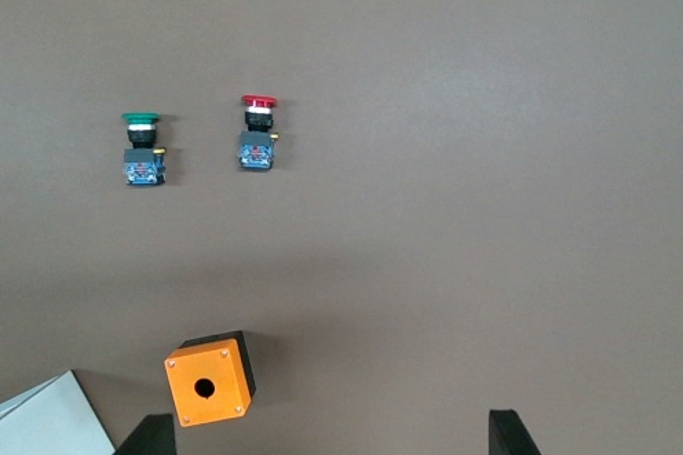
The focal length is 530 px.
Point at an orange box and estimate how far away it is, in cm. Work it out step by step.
Position in the image: (209, 375)
Opposite edges: (170, 387), (251, 371)
Size in the image = sqrt((251 - 170)^2 + (387 - 371)^2) = 83 px
Real size ≈ 8.7 cm
Distance from the camera = focal length * real size / size in the image = 530 * 8.7 / 83 = 55.6 cm
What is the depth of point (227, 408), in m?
0.571
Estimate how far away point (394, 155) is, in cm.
60.1
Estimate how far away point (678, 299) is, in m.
0.620
